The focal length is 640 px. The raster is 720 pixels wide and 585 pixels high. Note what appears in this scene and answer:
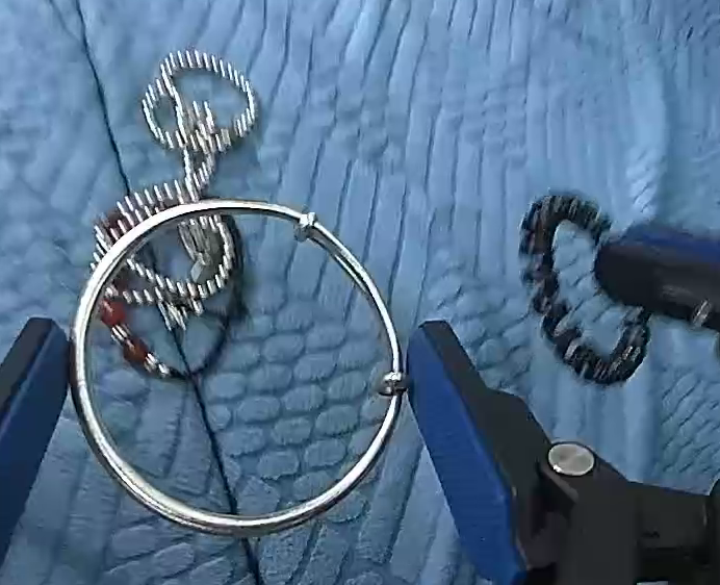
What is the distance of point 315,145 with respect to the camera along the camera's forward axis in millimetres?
226

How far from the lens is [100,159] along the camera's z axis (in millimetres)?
192

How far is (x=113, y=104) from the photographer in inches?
7.85

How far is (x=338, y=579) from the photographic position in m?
0.174

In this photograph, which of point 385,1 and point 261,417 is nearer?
point 261,417

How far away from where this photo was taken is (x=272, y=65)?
0.762ft

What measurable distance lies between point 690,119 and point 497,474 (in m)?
0.310

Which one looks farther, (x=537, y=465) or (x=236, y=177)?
(x=236, y=177)

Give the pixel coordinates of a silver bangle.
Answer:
(239, 367)

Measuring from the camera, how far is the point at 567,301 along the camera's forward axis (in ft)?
0.805

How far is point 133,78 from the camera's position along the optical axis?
207 millimetres

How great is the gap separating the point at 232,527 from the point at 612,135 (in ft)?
0.865

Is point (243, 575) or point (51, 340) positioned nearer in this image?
point (51, 340)

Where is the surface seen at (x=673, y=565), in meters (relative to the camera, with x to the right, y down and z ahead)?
(0.044, 0.039, 0.075)

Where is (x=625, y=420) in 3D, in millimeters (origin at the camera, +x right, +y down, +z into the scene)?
(102, 51, 227)

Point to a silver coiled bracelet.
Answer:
[198, 116]

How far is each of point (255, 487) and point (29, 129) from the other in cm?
13.5

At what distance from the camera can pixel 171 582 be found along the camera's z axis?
15.7 centimetres

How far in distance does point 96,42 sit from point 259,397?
0.458 feet
